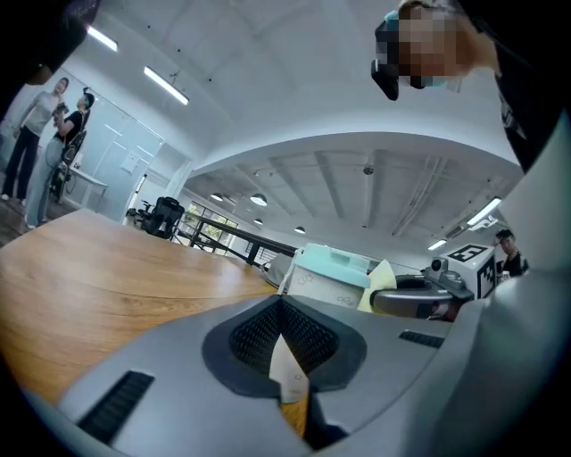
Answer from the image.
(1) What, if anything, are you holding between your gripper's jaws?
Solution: Nothing clearly visible
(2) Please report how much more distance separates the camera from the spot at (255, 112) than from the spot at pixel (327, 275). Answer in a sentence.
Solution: Depth-wise, the spot at (255, 112) exceeds the spot at pixel (327, 275) by 8.1ft.
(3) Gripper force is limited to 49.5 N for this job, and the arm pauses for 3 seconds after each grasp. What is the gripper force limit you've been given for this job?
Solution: The gripper force limit is 49.5 N.
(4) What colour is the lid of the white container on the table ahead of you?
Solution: Light teal
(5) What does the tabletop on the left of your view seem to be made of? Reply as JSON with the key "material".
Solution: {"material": "wood"}
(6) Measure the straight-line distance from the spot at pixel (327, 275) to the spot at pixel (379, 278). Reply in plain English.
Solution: Straight-line distance, the spot at pixel (327, 275) to the spot at pixel (379, 278): 0.3ft.
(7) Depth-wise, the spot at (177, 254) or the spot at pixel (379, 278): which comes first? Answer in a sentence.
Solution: When the spot at (177, 254) and the spot at pixel (379, 278) are compared by distance to the camera, the closer is the spot at pixel (379, 278).
